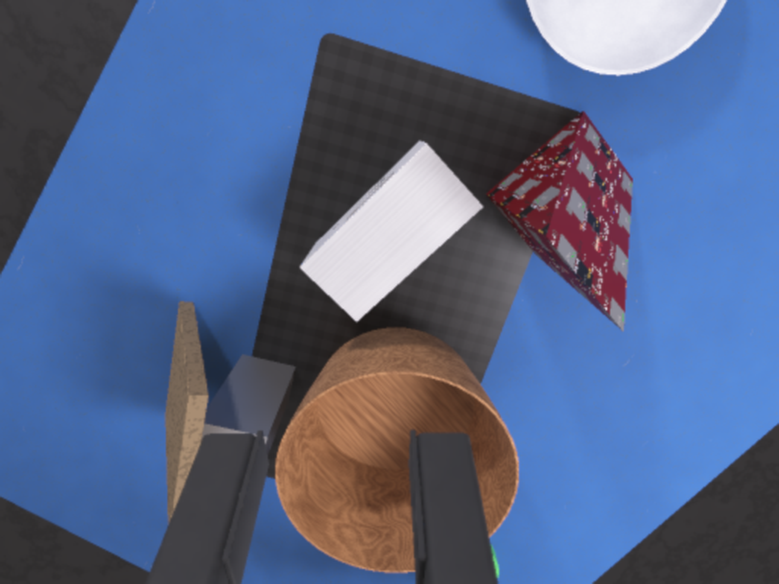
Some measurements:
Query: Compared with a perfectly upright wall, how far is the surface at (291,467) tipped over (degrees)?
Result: 6
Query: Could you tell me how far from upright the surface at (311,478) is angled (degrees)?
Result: 7
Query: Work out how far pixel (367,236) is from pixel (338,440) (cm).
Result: 24.5
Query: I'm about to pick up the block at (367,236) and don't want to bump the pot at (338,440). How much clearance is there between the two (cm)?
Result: 3.1
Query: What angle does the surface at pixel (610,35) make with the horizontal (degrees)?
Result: 27
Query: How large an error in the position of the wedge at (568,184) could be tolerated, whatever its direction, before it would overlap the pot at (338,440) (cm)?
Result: 10.4
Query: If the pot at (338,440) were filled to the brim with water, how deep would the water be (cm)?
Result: 11.2
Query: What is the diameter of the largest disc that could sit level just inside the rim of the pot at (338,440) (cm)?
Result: 18.8
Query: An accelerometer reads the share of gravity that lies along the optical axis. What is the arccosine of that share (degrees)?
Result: 19
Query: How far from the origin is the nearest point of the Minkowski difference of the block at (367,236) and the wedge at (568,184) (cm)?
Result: 1.7
